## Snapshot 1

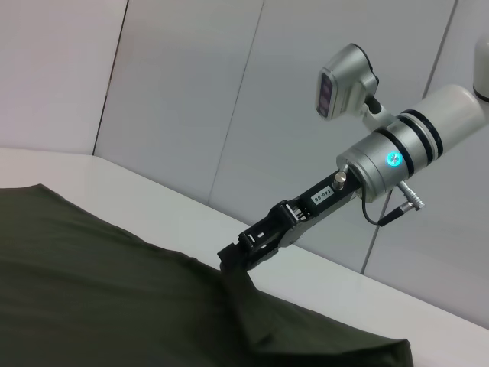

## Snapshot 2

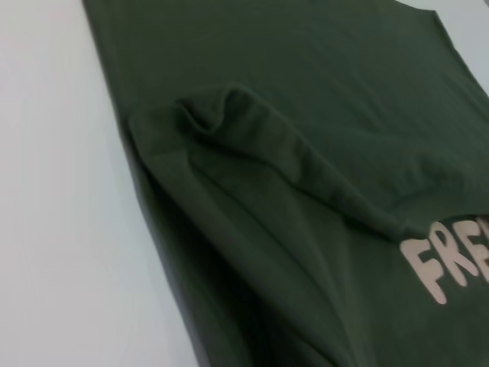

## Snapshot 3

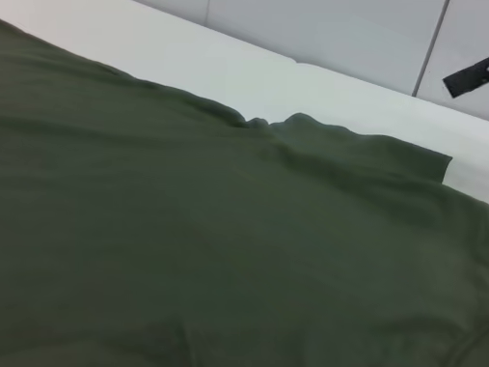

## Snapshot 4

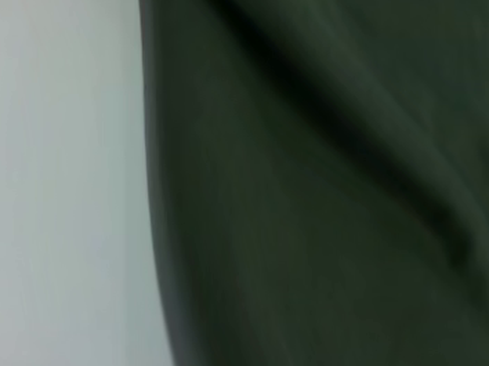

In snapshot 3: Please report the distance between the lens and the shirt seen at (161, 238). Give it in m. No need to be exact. Approximately 0.40 metres
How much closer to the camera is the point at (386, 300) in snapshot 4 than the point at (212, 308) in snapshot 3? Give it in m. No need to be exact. 0.11 metres
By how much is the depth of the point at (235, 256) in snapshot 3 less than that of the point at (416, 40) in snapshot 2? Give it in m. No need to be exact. 0.16 metres
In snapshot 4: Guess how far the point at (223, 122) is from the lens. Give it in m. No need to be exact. Approximately 0.21 metres
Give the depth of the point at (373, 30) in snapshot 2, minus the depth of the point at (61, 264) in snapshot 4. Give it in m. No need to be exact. 0.33 metres
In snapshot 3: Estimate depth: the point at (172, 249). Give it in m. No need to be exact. Approximately 0.39 metres
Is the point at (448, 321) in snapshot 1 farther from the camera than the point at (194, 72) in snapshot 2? Yes
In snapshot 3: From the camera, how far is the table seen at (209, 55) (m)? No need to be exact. Approximately 0.86 metres
